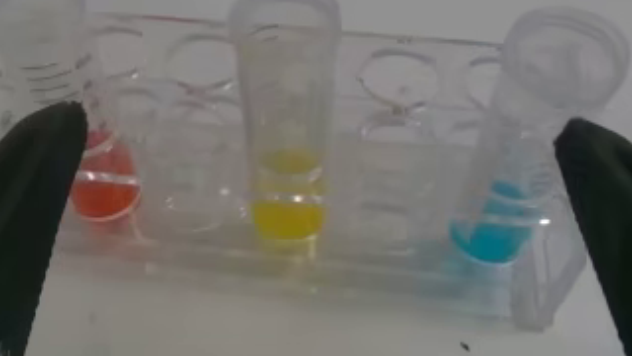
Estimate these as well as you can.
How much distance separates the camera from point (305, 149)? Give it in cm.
Close to 22.7 cm.
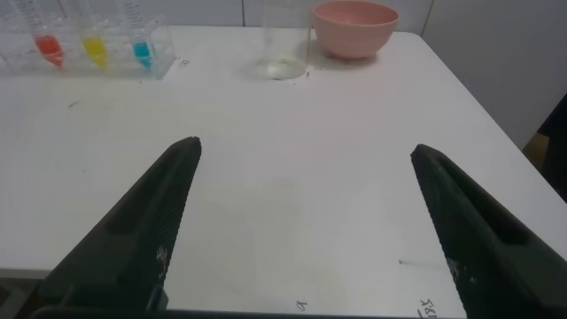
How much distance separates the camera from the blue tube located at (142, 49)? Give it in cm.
Close to 43.2 cm.
